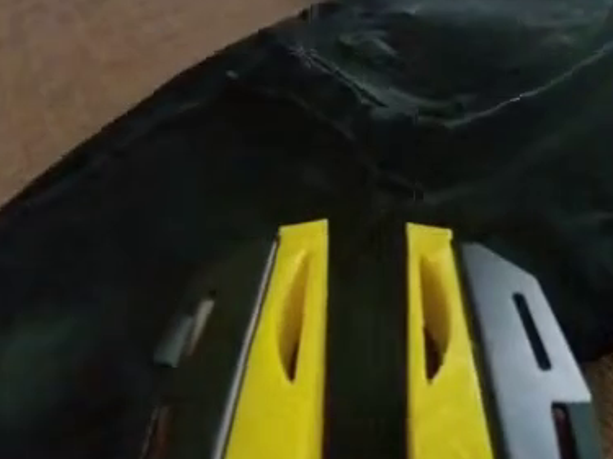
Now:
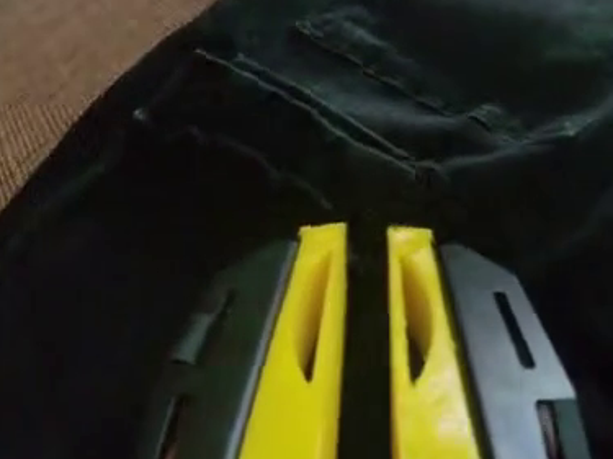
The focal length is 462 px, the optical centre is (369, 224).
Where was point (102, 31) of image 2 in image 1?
[195, 27]
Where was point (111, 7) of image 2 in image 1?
[203, 12]
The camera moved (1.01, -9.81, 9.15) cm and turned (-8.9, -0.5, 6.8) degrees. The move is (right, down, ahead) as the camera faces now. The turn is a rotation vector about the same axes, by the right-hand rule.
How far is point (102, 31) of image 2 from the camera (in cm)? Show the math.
Match in image 1: (195, 27)
Lens distortion: too large to triangulate
Depth ≈ 32.9 cm
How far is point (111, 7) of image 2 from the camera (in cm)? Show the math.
Match in image 1: (203, 12)
Lens distortion: too large to triangulate
Depth ≈ 34.7 cm
